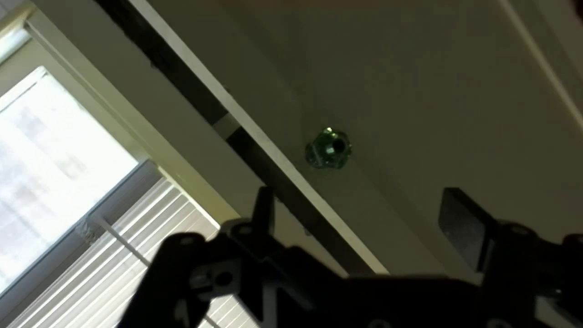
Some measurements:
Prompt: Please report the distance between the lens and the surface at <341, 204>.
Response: The estimated depth of the surface at <341, 204> from the camera is 9.2 inches.

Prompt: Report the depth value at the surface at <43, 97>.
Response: The camera depth at the surface at <43, 97> is 26.8 inches.

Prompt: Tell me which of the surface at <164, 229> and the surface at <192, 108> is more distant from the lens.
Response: Comparing how far the surface at <164, 229> and the surface at <192, 108> are from the camera, the farther is the surface at <164, 229>.

